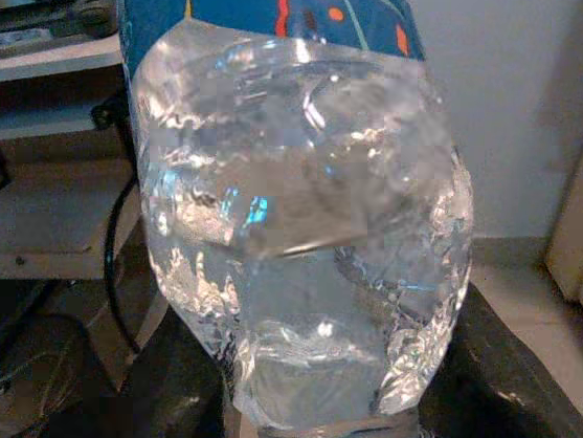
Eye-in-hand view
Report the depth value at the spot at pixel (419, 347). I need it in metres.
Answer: 0.064 metres
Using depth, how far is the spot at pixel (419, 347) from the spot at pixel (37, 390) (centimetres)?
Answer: 108.1 centimetres
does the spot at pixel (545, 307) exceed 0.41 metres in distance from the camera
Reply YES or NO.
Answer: YES
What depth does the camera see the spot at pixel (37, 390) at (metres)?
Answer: 0.904 metres
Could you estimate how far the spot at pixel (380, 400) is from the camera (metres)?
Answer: 0.063 metres
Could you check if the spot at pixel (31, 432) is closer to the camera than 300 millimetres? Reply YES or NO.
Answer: NO
